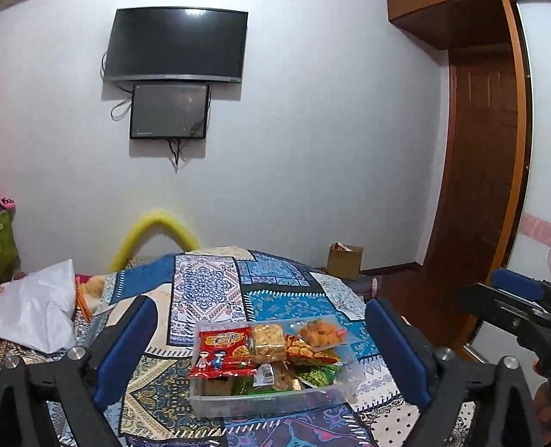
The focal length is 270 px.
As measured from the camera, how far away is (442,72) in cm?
168.0

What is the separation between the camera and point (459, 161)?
1.70m

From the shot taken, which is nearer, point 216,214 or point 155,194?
point 155,194

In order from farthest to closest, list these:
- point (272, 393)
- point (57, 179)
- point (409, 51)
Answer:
1. point (409, 51)
2. point (57, 179)
3. point (272, 393)

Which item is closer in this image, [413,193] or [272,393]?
[272,393]

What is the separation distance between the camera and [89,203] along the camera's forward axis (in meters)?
1.20

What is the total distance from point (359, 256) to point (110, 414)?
1.42 m

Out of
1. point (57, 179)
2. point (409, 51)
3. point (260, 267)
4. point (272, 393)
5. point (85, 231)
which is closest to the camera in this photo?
point (272, 393)

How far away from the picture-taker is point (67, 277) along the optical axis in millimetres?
685

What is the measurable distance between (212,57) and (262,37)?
343 mm

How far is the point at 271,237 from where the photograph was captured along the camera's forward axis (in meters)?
1.63

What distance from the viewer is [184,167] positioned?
133.0 centimetres

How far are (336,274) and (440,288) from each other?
3.718 feet

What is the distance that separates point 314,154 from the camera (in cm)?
155.1

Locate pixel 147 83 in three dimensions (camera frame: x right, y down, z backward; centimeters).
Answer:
(-62.5, -69.9, -106.5)

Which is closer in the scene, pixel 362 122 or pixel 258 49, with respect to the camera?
pixel 258 49

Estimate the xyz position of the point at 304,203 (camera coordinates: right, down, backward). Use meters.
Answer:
(0.183, -0.127, -1.632)

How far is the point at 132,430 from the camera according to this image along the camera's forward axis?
0.25 meters

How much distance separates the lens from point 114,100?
1.08 meters

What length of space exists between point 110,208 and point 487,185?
8.105ft

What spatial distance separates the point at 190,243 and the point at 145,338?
1408 millimetres

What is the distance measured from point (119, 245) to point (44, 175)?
2.070ft

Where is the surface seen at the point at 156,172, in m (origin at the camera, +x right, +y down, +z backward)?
(-0.626, -0.272, -1.288)
